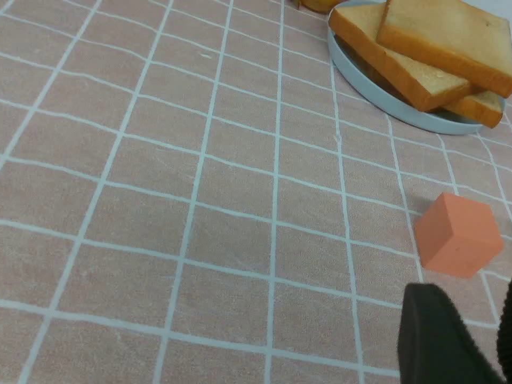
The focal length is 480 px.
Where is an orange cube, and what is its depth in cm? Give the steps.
Position in the image: (456, 235)
Opposite edges: (414, 224), (502, 250)
Apparent span = sqrt((502 - 414)^2 + (250 - 224)^2) = 92 px
Real span: about 5.5 cm
Distance = focal length * real span / apparent span = 480 * 5.5 / 92 = 28.7 cm
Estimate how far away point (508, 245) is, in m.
0.353
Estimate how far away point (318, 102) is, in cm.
39.4
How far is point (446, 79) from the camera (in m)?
0.388
